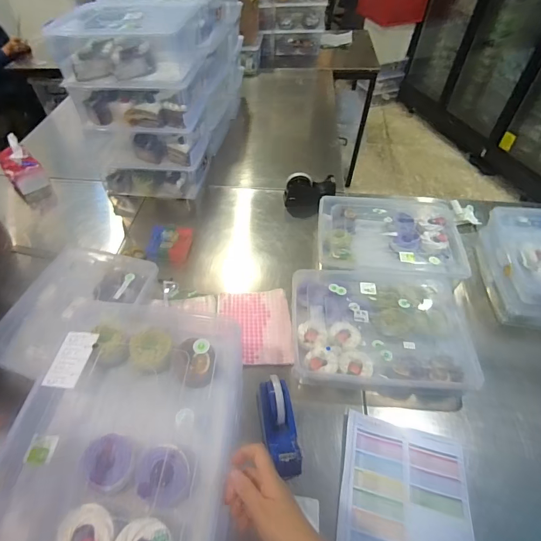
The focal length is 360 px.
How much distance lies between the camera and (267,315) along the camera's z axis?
0.877m

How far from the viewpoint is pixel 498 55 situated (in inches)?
91.90

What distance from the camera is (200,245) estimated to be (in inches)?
41.43

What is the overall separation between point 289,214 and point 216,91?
50.8 cm

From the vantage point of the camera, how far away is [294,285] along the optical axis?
0.875 metres

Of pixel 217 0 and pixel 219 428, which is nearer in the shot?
pixel 219 428

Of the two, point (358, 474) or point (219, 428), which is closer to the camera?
point (219, 428)

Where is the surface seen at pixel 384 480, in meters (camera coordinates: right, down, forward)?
(0.197, 0.371, 0.659)

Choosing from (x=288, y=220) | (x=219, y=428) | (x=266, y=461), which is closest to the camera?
(x=266, y=461)

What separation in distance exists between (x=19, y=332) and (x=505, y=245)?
112.1 cm

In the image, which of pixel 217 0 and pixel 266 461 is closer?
pixel 266 461

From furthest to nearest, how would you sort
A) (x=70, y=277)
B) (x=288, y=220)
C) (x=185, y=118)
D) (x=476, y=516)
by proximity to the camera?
(x=288, y=220)
(x=185, y=118)
(x=70, y=277)
(x=476, y=516)

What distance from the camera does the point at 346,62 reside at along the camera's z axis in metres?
1.931

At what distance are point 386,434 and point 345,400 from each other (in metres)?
0.092

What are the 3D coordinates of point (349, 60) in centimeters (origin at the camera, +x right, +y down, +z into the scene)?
(39.3, -108.3, 192.1)

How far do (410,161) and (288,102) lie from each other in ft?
3.215

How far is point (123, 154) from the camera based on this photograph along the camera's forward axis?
111.4cm

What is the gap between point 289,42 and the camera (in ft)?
6.376

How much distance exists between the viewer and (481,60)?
232.9 centimetres

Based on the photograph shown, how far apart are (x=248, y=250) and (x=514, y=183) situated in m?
1.959

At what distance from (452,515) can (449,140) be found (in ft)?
8.261

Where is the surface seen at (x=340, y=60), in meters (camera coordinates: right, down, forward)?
(0.352, -1.102, 1.950)

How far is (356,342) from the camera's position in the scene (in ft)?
2.562
